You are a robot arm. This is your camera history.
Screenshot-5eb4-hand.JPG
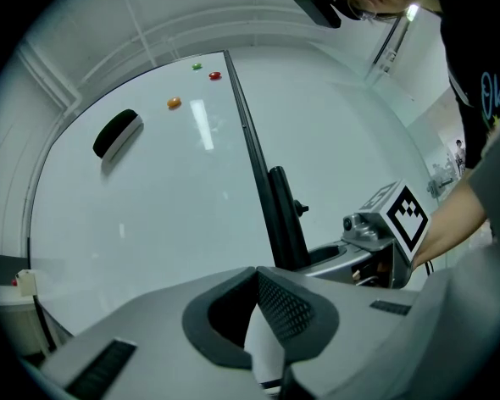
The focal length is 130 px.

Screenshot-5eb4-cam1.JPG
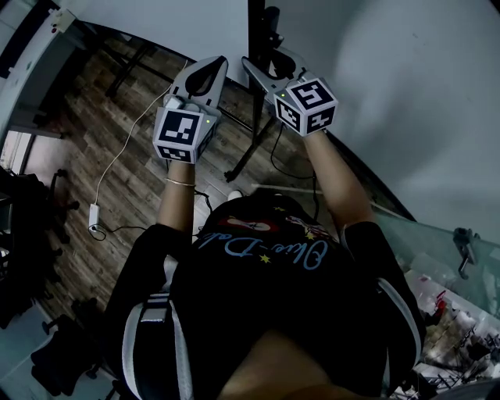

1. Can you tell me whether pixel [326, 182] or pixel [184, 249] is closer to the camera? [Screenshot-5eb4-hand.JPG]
pixel [184, 249]
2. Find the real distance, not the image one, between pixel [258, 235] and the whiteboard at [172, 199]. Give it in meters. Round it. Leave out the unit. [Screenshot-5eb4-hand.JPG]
0.40
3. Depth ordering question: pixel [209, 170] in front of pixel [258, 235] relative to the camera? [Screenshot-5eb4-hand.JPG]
No.
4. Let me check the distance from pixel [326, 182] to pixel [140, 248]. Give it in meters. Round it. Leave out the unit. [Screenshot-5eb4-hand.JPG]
0.89
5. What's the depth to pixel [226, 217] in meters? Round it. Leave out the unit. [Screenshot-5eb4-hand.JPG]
0.49
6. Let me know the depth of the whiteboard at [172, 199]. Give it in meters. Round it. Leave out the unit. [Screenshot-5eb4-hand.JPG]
0.51
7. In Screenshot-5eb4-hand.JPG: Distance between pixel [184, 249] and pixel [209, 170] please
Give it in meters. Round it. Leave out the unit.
0.35
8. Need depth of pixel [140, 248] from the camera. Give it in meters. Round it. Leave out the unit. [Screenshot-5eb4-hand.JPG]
0.44
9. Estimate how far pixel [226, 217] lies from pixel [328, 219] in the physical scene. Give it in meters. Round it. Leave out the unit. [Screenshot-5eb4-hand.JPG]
0.43
